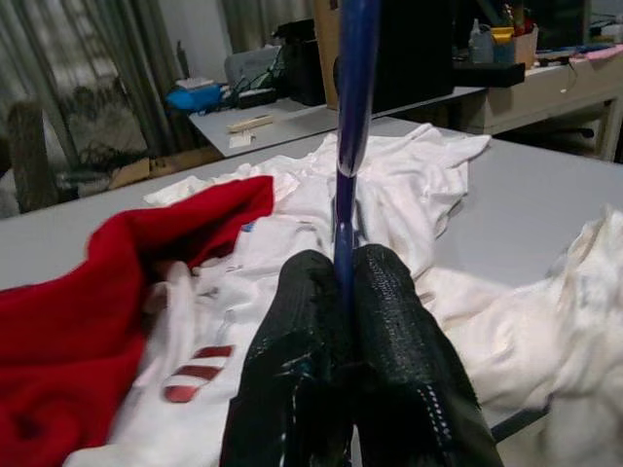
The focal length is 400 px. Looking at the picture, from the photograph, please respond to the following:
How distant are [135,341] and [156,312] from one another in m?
0.03

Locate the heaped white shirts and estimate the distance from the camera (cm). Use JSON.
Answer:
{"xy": [390, 194], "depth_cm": 43.1}

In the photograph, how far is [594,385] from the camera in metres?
0.21

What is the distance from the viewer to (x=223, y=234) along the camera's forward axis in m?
0.39

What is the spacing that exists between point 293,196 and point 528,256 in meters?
0.24

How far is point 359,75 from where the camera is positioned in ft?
0.21

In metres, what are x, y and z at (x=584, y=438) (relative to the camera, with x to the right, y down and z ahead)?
(0.145, 0.109, 0.210)

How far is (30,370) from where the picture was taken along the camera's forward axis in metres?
0.23

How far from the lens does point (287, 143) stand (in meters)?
0.85

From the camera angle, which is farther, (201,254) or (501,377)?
(201,254)

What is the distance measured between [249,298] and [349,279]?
220 mm

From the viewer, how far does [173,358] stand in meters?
0.27

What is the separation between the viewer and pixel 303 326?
0.212ft

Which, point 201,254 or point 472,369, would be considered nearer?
point 472,369

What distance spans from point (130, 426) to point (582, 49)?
4.667 feet

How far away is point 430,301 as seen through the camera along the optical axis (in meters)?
0.28

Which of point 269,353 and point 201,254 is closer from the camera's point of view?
point 269,353

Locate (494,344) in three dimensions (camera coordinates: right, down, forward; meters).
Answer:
(0.108, 0.066, 0.230)
